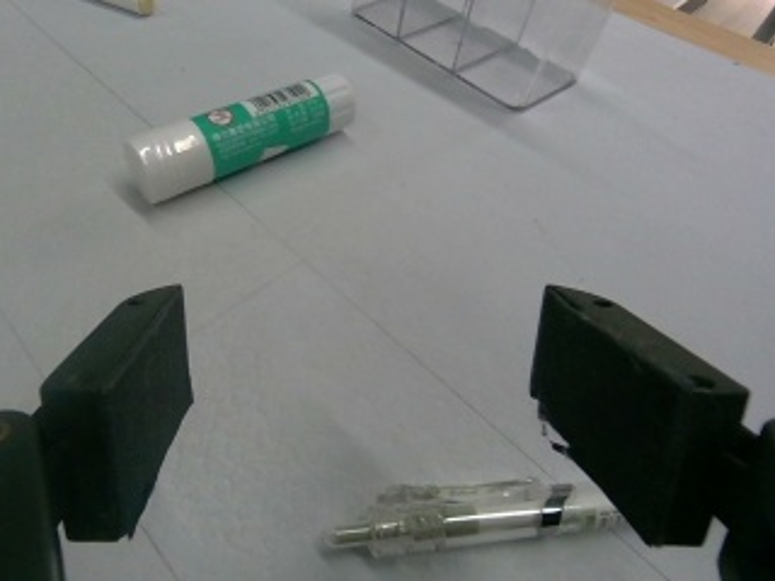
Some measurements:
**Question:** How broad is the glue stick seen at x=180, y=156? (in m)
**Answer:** 0.023m

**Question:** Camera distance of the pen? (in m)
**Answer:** 0.132m

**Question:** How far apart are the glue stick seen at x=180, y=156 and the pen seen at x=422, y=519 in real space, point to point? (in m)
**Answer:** 0.146m

